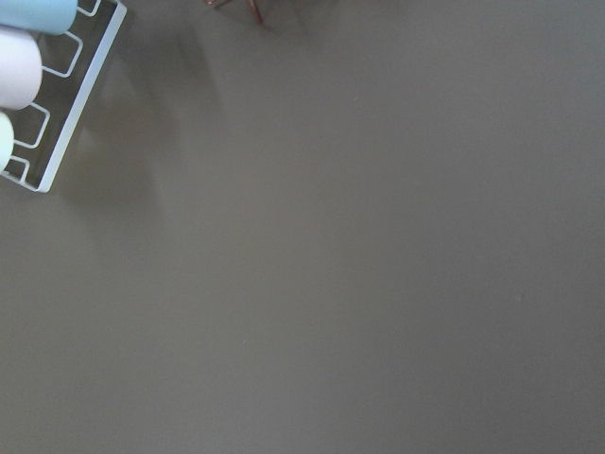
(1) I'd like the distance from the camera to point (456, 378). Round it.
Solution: Point (456, 378) sits about 39 cm away.
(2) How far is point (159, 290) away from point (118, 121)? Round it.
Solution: Best guess: 18 cm.
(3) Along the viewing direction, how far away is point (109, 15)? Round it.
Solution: Roughly 47 cm from the viewpoint.
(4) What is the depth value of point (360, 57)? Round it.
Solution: Around 44 cm.
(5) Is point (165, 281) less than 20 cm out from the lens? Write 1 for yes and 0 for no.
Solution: 0
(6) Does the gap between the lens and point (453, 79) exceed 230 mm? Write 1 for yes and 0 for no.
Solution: 1
